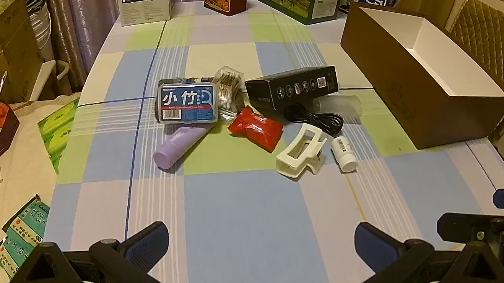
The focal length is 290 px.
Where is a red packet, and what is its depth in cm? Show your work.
Position in the image: (256, 128)
Edge pixels: (235, 117), (279, 140)
Size in the image = √((279 - 235)² + (140 - 117)²) = 50 px
True size ≈ 7.0 cm
Distance from the camera = focal length × true size / size in the image = 290 × 7.0 / 50 = 40.6 cm
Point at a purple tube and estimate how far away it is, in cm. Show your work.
Position in the image: (178, 146)
Edge pixels: (171, 134), (188, 151)
Size in the image = √((188 - 171)² + (151 - 134)²) = 24 px
True size ≈ 3.1 cm
Distance from the camera = focal length × true size / size in the image = 290 × 3.1 / 24 = 37.5 cm
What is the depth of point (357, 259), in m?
0.30
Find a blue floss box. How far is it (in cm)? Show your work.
Position in the image: (187, 102)
Edge pixels: (186, 83), (187, 123)
Size in the image = √((187 - 186)² + (123 - 83)²) = 40 px
True size ≈ 5.6 cm
Distance from the camera = focal length × true size / size in the image = 290 × 5.6 / 40 = 40.6 cm
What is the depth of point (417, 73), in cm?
39.6
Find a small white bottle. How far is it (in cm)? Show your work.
Position in the image: (343, 155)
Edge pixels: (336, 137), (351, 172)
Size in the image = √((351 - 336)² + (172 - 137)²) = 38 px
True size ≈ 5.2 cm
Distance from the camera = focal length × true size / size in the image = 290 × 5.2 / 38 = 39.7 cm
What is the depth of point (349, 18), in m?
0.56
